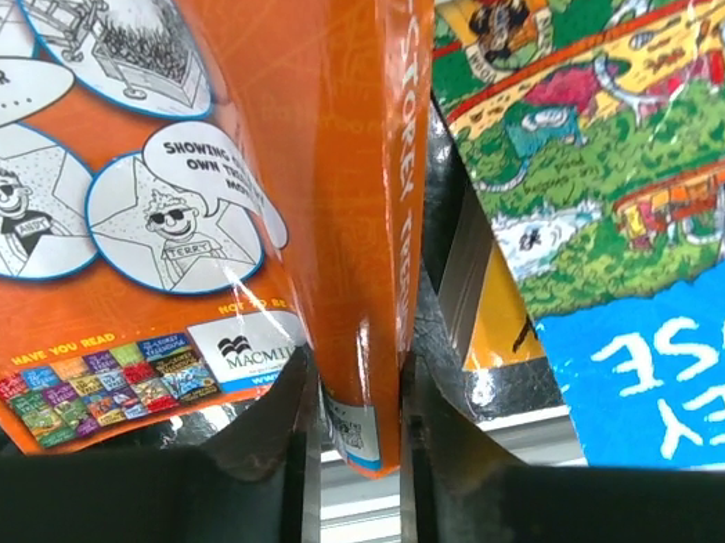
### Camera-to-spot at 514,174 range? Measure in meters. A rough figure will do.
About 0.09 m

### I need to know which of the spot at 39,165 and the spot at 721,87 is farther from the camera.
The spot at 39,165

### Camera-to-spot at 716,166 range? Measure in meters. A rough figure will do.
About 0.08 m

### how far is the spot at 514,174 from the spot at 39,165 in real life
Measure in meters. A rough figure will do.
About 0.09 m

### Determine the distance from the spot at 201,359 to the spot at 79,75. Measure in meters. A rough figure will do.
About 0.07 m

